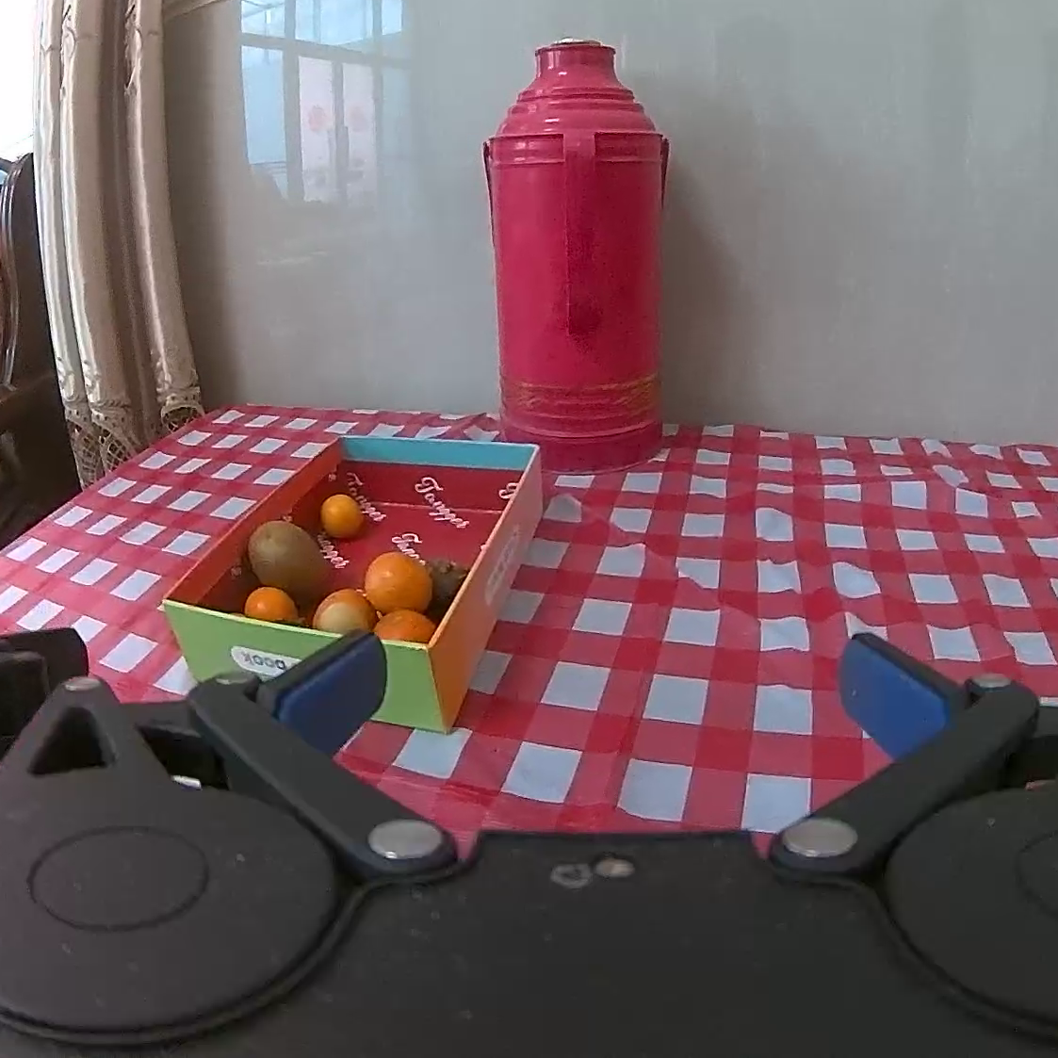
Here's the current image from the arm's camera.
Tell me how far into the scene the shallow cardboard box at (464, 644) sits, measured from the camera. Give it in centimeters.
It's 35.2cm away.

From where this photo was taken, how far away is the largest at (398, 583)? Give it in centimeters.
I'd estimate 37.4cm.

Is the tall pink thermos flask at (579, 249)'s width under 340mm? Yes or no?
Yes.

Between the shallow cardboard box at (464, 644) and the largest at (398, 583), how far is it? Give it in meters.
That's roughly 0.055m.

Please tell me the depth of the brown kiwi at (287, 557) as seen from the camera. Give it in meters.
Estimated at 0.392m.

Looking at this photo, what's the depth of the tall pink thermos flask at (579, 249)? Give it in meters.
0.510m or so.

